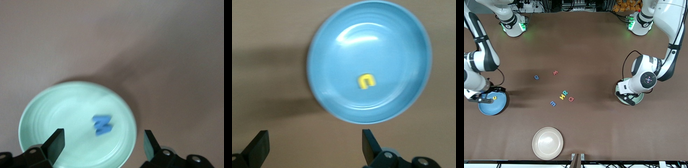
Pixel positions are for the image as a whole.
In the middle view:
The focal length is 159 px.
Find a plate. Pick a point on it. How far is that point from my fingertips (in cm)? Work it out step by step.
Where the fingertips would meet: pixel (315, 131), depth ≈ 16.4 cm
Plate: pixel (386, 57), depth ≈ 26.8 cm
Ahead = object depth - fingertip depth = 26.8 - 16.4 = 10.4 cm
Right of the fingertips ≈ 11.4 cm
Down from the fingertips ≈ -8.8 cm
Distance = sqrt(ahead^2 + right^2 + down^2) = sqrt(10.4^2 + 11.4^2 + (-8.8)^2) = 17.8 cm
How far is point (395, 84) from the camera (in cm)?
27.8
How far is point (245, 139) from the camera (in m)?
0.283
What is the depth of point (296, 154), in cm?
29.8
